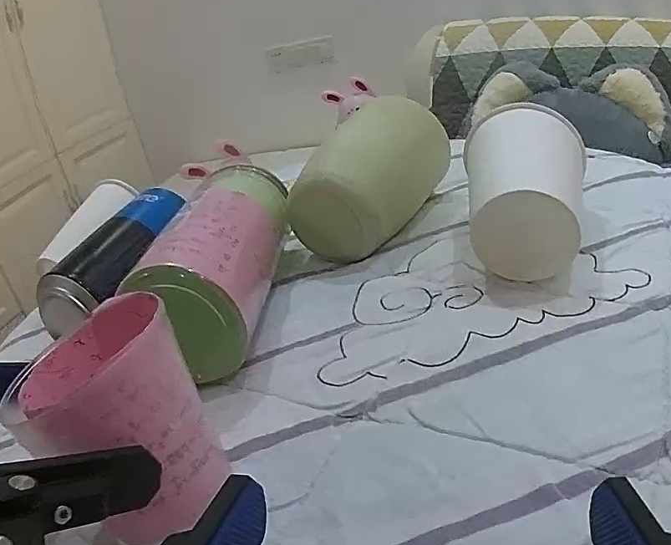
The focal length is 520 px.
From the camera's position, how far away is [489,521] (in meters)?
0.13

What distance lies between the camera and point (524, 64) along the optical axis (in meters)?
0.90

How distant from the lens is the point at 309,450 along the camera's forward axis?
17.8 centimetres

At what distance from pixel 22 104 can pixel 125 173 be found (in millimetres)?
571

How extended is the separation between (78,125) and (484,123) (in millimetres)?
1994

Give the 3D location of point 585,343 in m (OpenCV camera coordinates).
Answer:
(0.098, 0.026, 0.185)

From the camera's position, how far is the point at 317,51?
1.42m

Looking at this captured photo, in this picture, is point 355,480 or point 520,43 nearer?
point 355,480

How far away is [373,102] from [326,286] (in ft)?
0.46

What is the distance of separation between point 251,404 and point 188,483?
63 millimetres

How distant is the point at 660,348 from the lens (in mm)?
170

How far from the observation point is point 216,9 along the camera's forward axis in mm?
1525

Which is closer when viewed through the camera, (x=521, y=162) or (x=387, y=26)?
(x=521, y=162)

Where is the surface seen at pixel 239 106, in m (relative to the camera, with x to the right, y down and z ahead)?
(-0.341, -0.571, 1.694)

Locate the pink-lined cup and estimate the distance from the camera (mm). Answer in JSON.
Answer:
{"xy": [118, 397], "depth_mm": 131}

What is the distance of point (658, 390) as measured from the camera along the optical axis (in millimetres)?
152

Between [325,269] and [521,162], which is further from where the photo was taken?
[325,269]

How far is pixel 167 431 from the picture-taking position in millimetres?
143
